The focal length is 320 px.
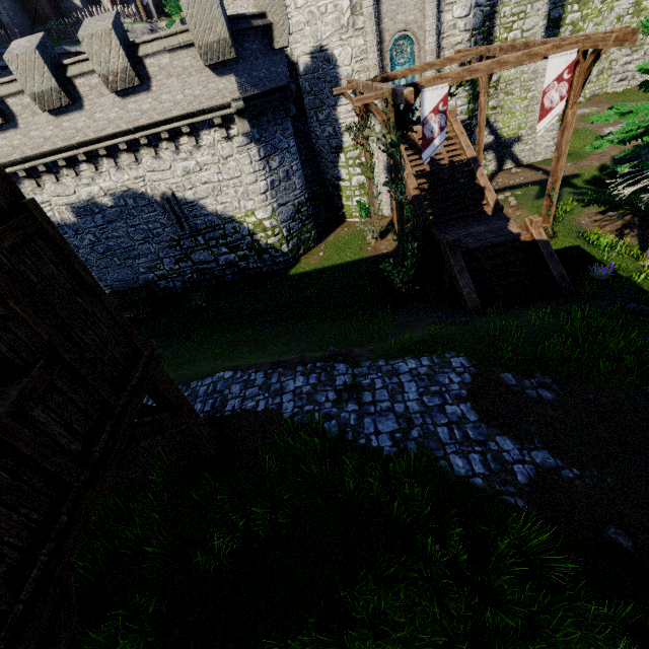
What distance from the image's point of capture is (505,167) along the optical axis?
22.9 metres

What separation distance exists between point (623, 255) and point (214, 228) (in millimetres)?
18270

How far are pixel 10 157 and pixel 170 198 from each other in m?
6.61

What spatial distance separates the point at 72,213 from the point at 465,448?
803 inches

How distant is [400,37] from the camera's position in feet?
54.6

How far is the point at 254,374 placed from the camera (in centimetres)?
875

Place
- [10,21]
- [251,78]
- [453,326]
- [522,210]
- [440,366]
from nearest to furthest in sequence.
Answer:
[440,366] < [453,326] < [251,78] < [522,210] < [10,21]

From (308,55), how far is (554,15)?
2250cm

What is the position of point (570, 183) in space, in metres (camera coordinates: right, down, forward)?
(14.15, -8.14, 18.67)

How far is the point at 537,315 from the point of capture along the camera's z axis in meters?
9.56

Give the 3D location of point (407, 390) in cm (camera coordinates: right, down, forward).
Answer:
(181, 146, 712)

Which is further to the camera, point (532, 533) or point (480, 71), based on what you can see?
point (480, 71)

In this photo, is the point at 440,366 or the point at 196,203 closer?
the point at 440,366

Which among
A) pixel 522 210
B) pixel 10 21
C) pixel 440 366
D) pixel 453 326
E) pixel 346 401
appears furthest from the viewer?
pixel 10 21

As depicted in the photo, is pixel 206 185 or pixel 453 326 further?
pixel 206 185

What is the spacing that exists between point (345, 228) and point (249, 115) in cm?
894

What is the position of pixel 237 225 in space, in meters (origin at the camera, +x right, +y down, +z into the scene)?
(-4.73, -5.39, 17.69)

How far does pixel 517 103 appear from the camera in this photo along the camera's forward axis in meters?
21.0

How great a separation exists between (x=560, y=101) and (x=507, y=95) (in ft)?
45.9

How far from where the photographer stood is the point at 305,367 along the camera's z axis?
8.48 meters

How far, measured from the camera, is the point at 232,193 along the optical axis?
16625 mm

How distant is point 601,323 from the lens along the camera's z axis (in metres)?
8.39

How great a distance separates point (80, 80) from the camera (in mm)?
13047
